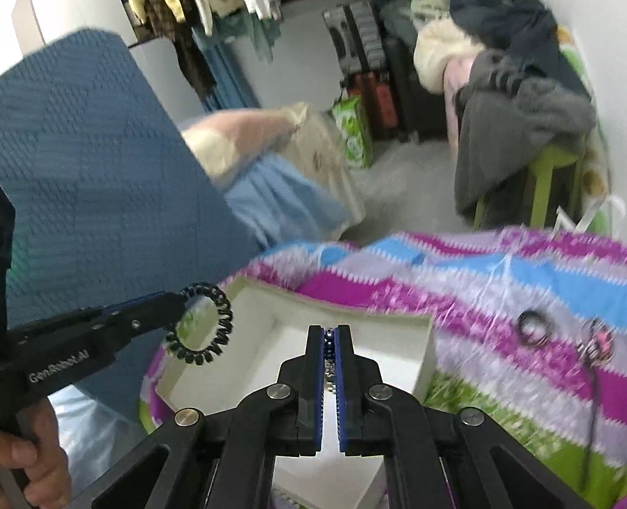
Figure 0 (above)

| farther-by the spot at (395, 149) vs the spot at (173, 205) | 114 cm |
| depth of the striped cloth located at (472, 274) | 35 cm |
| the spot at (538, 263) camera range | 31 cm |
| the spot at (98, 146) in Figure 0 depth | 27 cm |
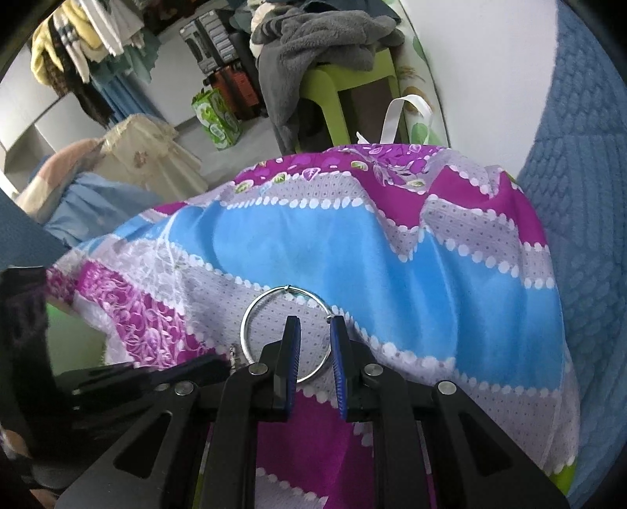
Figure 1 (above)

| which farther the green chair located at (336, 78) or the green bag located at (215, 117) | the green bag |
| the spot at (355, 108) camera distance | 44 cm |
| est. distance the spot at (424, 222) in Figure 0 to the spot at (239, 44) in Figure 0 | 205 cm |
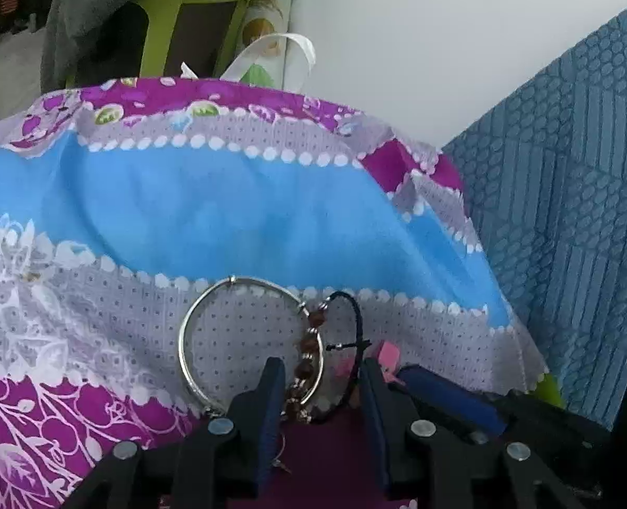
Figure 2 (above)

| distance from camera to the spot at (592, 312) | 17 cm |
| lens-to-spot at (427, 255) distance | 15 cm |
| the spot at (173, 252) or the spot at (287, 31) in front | the spot at (173, 252) |
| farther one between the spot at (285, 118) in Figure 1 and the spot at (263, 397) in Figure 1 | the spot at (285, 118) in Figure 1 |
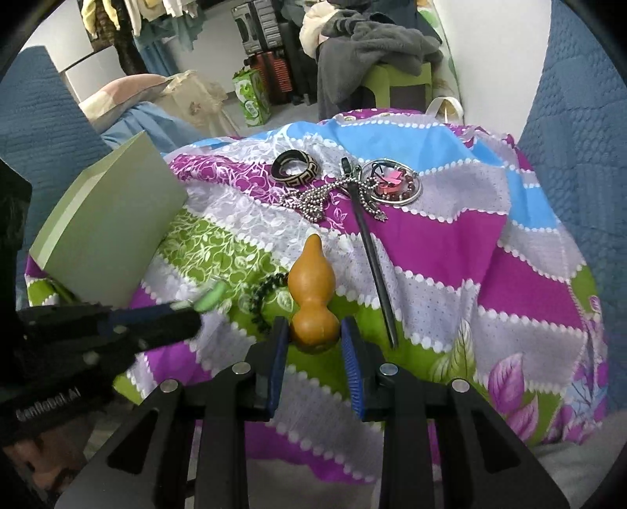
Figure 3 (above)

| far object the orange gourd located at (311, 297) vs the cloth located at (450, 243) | the cloth |
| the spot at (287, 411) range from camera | 13 cm |
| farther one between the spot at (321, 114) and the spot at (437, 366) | the spot at (321, 114) |
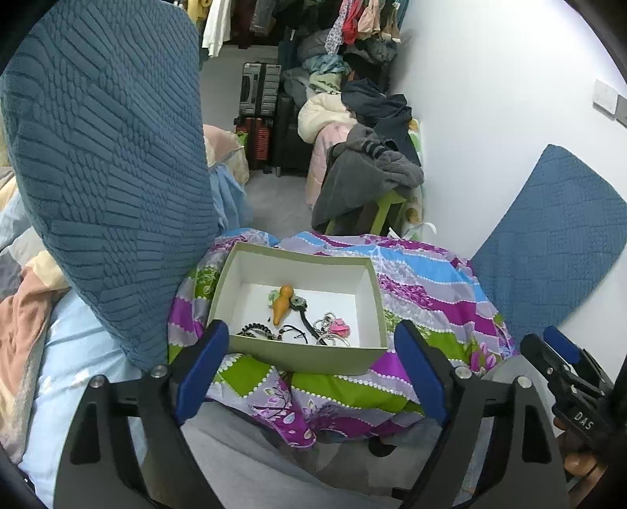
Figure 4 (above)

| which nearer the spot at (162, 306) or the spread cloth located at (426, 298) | the spot at (162, 306) |
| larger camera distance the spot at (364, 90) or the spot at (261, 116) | the spot at (261, 116) |
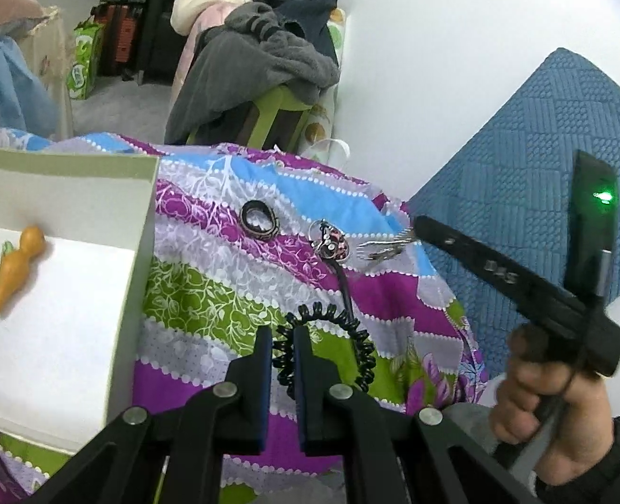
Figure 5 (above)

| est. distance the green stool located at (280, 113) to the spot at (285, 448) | 72 cm |
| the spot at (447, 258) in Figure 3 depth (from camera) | 17 cm |
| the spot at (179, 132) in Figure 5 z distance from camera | 78 cm |
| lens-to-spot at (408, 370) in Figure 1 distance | 8 cm |
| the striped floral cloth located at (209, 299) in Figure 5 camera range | 24 cm |
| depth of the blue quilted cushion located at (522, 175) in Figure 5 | 35 cm |
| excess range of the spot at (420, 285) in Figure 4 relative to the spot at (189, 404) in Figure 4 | 46 cm |
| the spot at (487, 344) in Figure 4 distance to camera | 43 cm |
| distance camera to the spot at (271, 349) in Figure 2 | 13 cm |
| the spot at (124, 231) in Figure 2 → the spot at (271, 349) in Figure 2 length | 8 cm |
